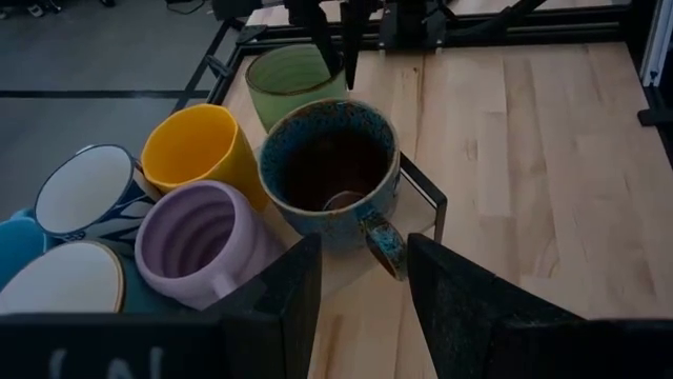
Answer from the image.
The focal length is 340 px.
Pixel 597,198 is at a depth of 45 cm.
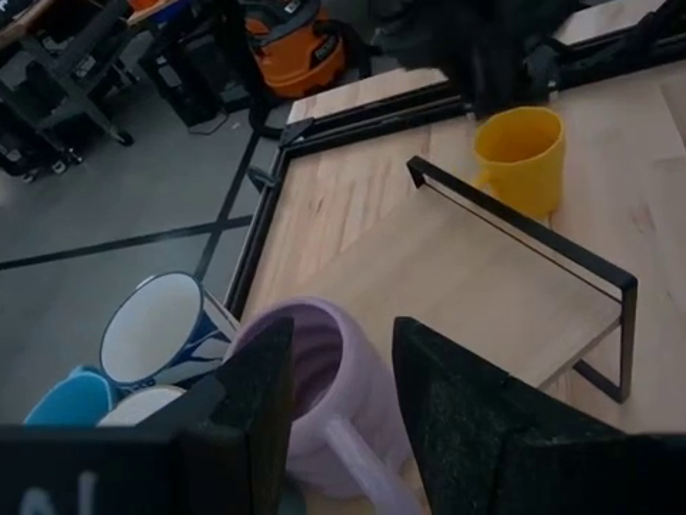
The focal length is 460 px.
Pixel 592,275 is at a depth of 31 cm.
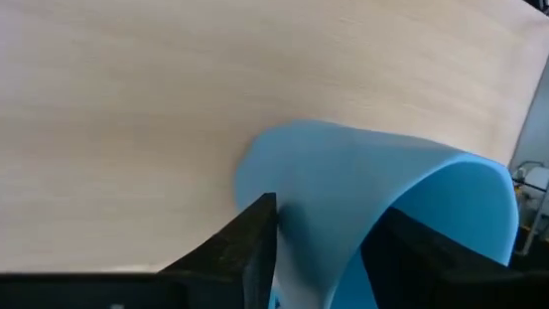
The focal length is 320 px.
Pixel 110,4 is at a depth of 12 cm.
